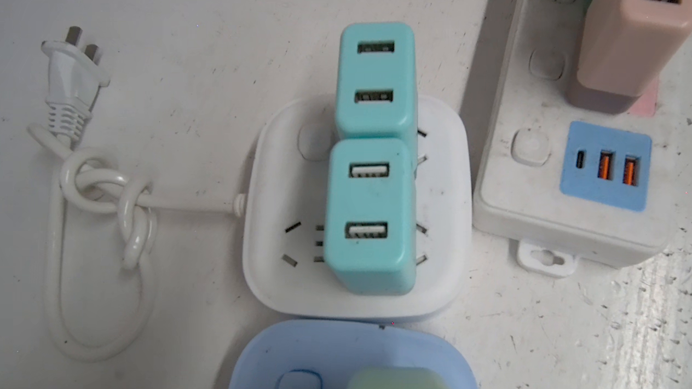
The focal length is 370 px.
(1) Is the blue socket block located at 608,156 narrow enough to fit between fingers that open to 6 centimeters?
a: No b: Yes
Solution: b
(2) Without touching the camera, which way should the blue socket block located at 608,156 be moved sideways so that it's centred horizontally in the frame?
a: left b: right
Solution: a
